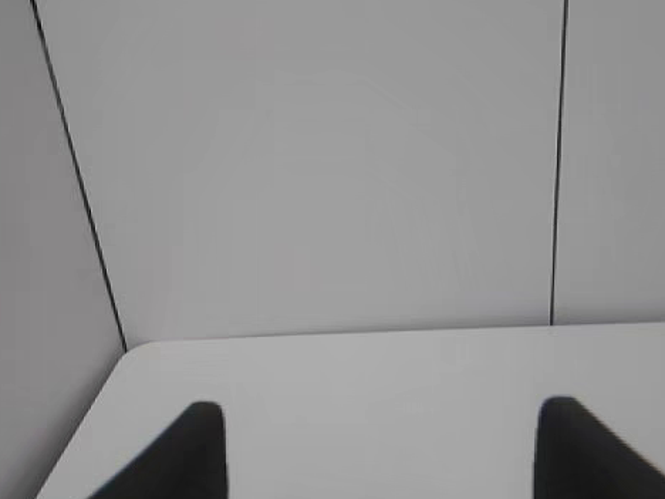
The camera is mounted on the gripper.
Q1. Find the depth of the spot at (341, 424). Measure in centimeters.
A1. 48.7 cm

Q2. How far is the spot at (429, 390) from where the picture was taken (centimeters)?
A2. 51.2 cm

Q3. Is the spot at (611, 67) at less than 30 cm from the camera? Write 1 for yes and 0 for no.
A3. 0

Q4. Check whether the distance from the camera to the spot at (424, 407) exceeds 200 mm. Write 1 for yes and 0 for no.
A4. 1

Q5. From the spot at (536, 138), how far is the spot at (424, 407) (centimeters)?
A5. 22.9 cm

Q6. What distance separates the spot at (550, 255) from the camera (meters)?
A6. 0.589 m

